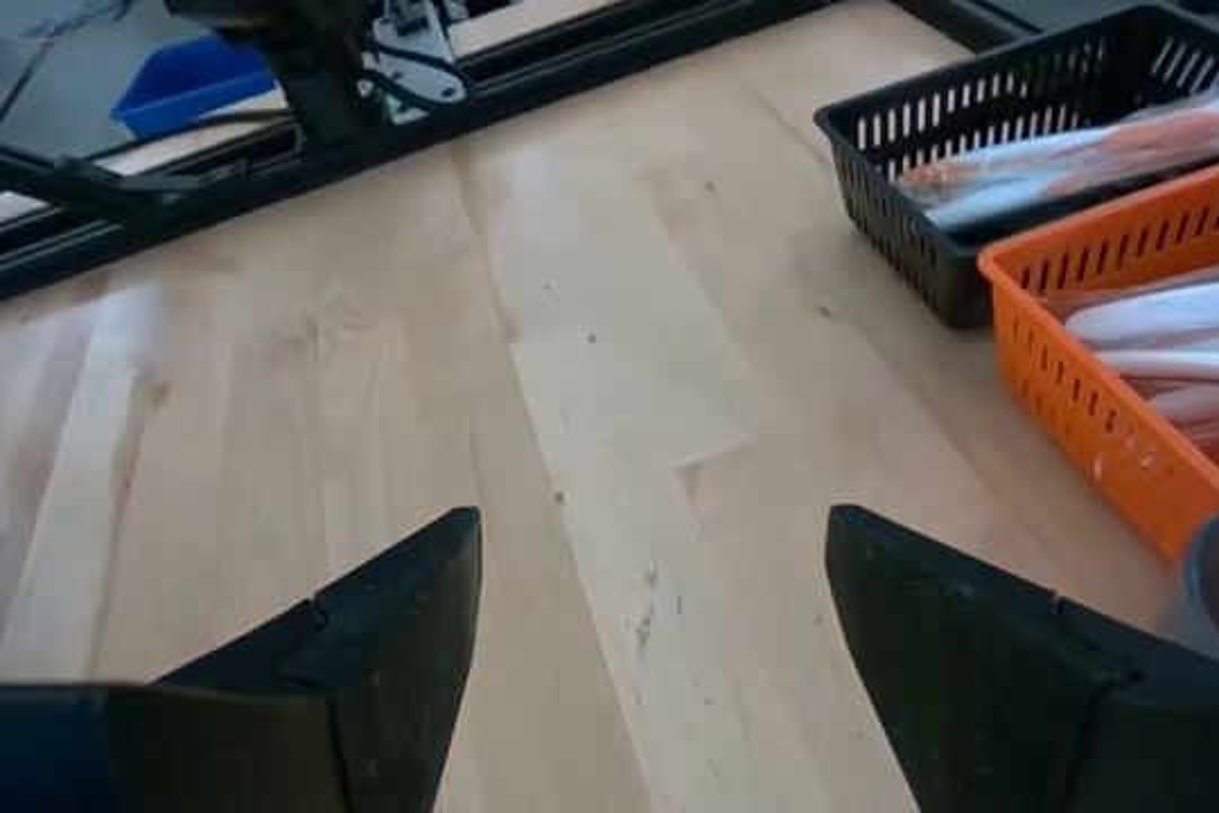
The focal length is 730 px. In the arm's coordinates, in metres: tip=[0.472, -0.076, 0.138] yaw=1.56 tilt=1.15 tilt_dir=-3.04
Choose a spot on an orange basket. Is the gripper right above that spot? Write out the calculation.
Orange basket: pixel (1213, 217)
Going straight down, the gripper lands at: (736, 804)
Offset right in the image: about 0.185 m
Offset up in the image: about 0.151 m
Image right, in the arm's axes = (cos(yaw), sin(yaw)) = (cos(1.56), sin(1.56)) = (0.011, 1.000)
Image up, in the arm's axes = (-sin(yaw), cos(yaw)) = (-1.000, 0.011)
Move = offset right * image right + offset up * image up = 0.185 * (0.011, 1.000) + 0.151 * (-1.000, 0.011) = (-0.149, 0.187) m
Goal = tip + move = (0.472, -0.076) + (-0.149, 0.187) = (0.323, 0.111) m
Length of the move = sqrt((-0.149)^2 + 0.187^2) = 0.239 m
Lined up (within 0.02 m)? 0.239 >= 0.02, so no
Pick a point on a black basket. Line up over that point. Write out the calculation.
Black basket: pixel (1062, 82)
Going straight down, the gripper lands at: (736, 804)
Offset right in the image: about 0.186 m
Offset up in the image: about 0.262 m
Image right, in the arm's axes = (cos(yaw), sin(yaw)) = (cos(1.56), sin(1.56)) = (0.011, 1.000)
Image up, in the arm's axes = (-sin(yaw), cos(yaw)) = (-1.000, 0.011)
Move = offset right * image right + offset up * image up = 0.186 * (0.011, 1.000) + 0.262 * (-1.000, 0.011) = (-0.260, 0.189) m
Goal = tip + move = (0.472, -0.076) + (-0.260, 0.189) = (0.212, 0.113) m
Length of the move = sqrt((-0.260)^2 + 0.189^2) = 0.321 m
Lined up before moving (within 0.02 m)? 0.321 >= 0.02, so no
